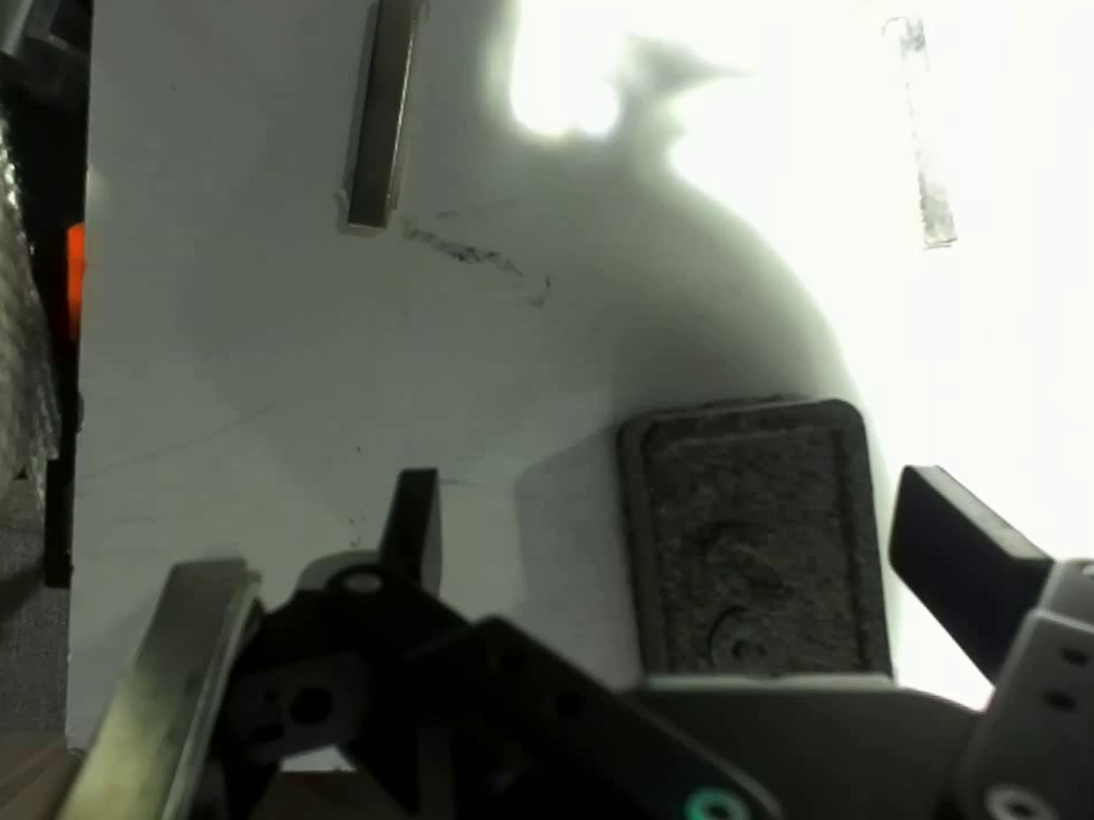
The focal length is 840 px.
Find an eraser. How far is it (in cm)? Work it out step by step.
Position in the image: (756, 514)
Edge pixels: (628, 558), (875, 531)
Size in pixels = √((875 − 628)² + (558 − 531)²) = 248 px
True size ≈ 5.2 cm
Depth = focal length × true size / size in pixels = 840 × 5.2 / 248 = 17.6 cm
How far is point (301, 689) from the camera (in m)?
0.113
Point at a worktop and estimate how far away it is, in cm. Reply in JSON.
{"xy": [307, 376], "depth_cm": 20.7}
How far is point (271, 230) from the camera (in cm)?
21.0
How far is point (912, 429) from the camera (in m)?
0.206
